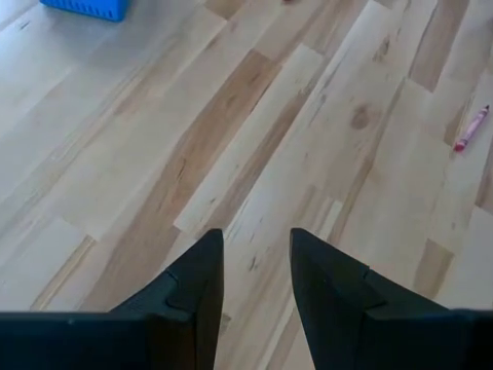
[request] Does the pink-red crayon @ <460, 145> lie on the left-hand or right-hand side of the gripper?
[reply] right
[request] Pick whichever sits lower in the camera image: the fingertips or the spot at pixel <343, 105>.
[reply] the fingertips
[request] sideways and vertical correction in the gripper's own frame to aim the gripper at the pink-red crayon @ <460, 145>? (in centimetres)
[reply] right: 26.4 cm, down: 3.1 cm
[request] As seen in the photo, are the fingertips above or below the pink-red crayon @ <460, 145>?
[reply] below
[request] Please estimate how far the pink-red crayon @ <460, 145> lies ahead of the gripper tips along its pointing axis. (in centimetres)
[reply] approximately 29.1 cm
